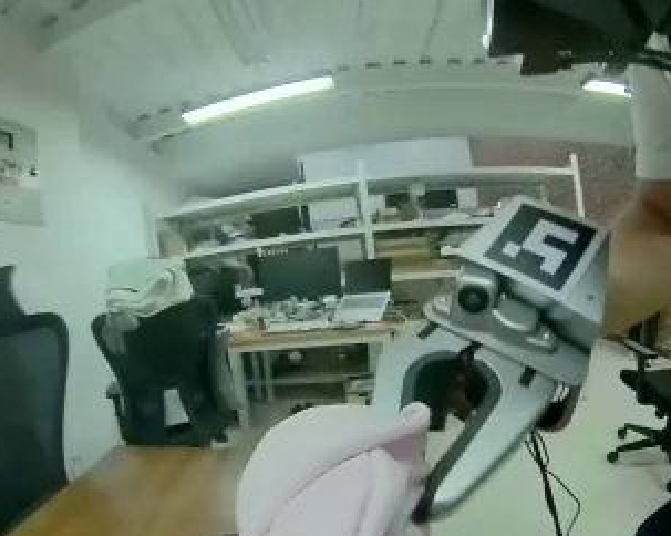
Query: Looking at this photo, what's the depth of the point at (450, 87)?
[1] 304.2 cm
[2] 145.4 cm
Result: [1]
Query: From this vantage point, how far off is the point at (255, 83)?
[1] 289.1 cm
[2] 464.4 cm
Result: [1]
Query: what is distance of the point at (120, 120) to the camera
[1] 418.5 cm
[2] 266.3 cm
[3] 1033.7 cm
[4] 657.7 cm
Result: [2]
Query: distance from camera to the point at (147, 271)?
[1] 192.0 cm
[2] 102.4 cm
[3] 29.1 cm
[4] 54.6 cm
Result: [2]
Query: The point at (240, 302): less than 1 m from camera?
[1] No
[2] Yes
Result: [1]
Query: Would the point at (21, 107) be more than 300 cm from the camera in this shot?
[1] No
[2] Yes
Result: [1]
